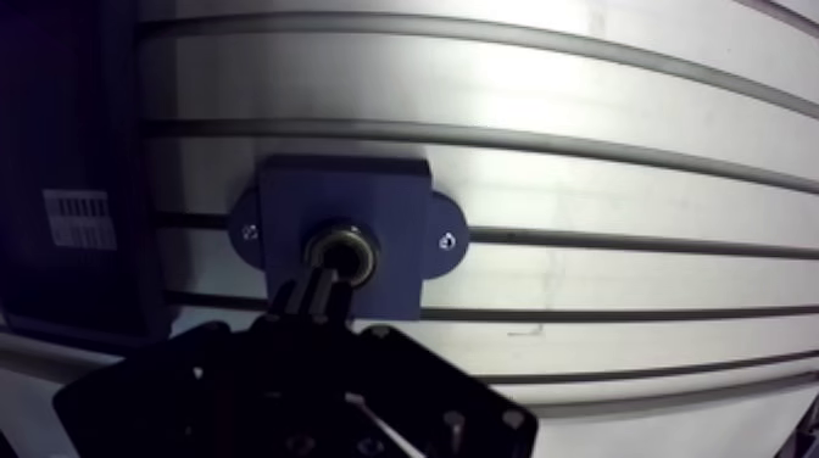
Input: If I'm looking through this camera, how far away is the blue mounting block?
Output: Measured from the camera, the blue mounting block is 204 millimeters away.
